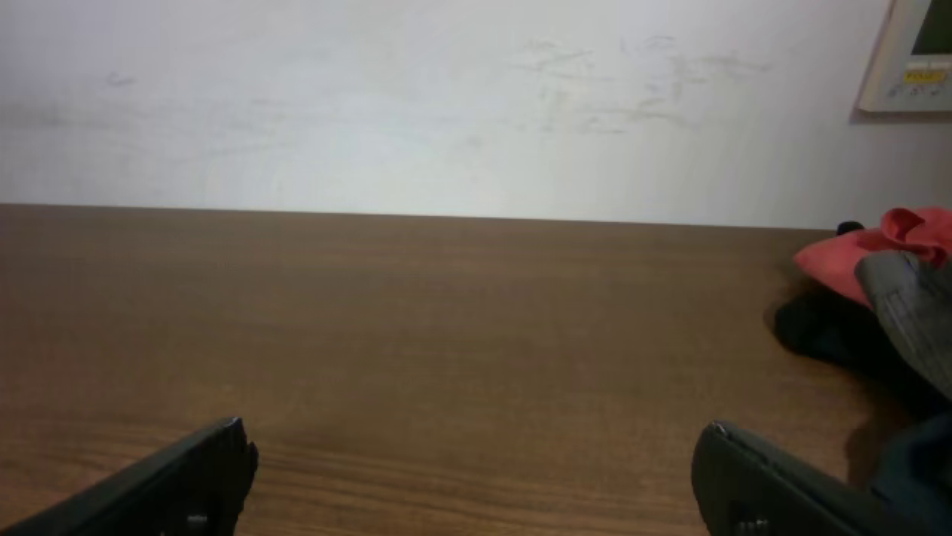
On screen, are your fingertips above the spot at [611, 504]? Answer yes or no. Yes.
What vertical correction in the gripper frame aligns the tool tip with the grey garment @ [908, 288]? Shift 8.7 cm down.
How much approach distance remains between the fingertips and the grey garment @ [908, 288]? 23.9 cm in the pointing direction.
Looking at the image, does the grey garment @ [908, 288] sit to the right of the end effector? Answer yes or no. Yes.
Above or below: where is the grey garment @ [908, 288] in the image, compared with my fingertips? The grey garment @ [908, 288] appears above the fingertips in the image.
